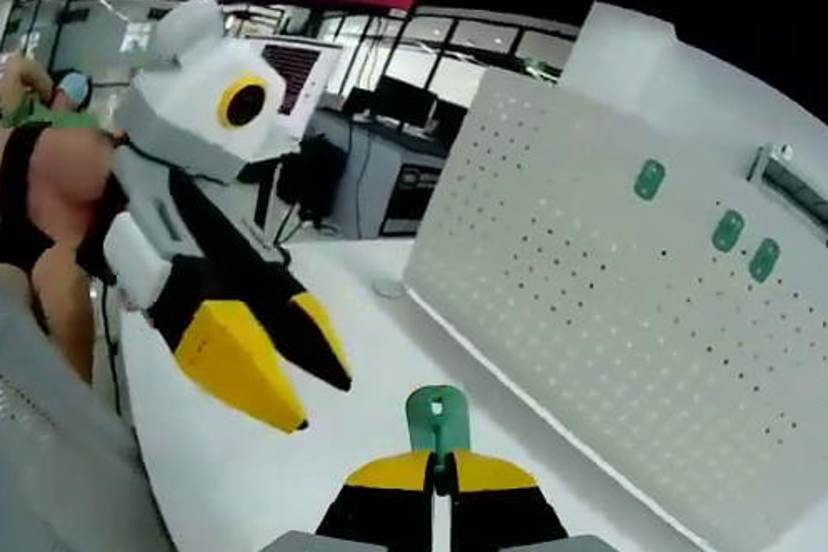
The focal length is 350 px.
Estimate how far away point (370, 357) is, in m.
0.411
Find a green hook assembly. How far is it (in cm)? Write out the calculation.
Position in the image: (435, 421)
Edges: (408, 427), (468, 422)
Apparent size = sqrt((468 - 408)^2 + (427 - 422)^2) = 60 px
True size ≈ 2.5 cm
Distance from the camera = focal length * true size / apparent size = 350 * 2.5 / 60 = 14.6 cm
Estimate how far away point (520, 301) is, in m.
0.440
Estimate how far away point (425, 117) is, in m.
2.820
